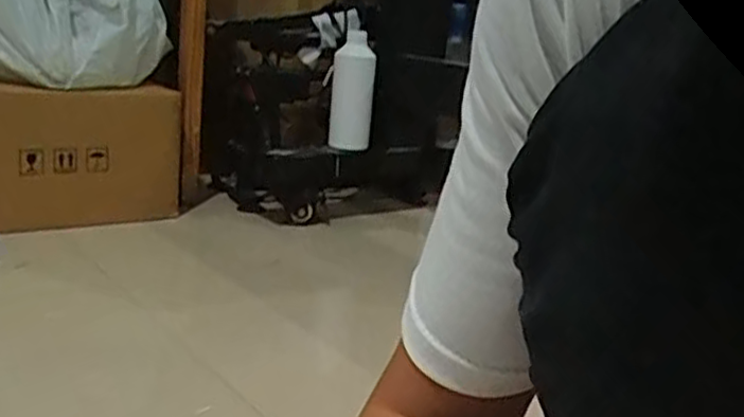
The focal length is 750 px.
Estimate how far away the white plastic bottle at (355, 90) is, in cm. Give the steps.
Edge pixels: (357, 29), (346, 151)
Actual span ≈ 25.4 cm
Apparent span = sqrt((357 - 346)^2 + (151 - 29)^2) = 122 px
Distance = focal length * actual span / apparent span = 750 * 25.4 / 122 = 156.1 cm
